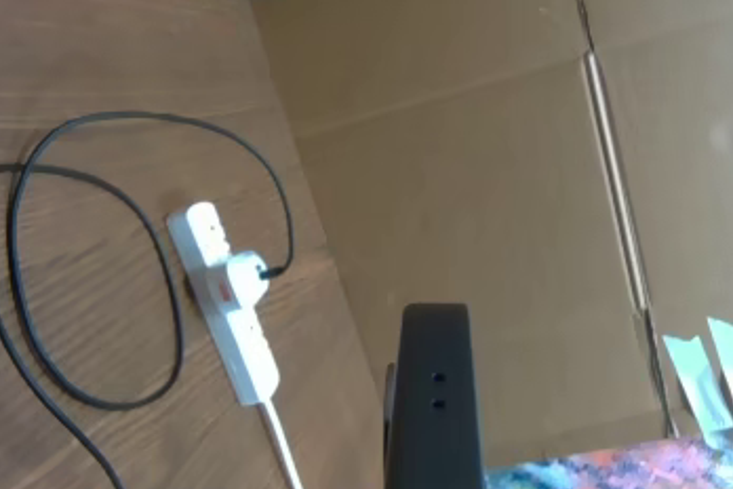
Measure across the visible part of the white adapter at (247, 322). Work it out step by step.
Real size ≈ 20.6 cm
Edge pixels: (198, 203), (275, 390)
Size in the image = √((275 - 198)² + (390 - 203)²) = 202 px
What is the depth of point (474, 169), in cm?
97.8
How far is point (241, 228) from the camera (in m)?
0.784
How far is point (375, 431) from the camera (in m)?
1.059
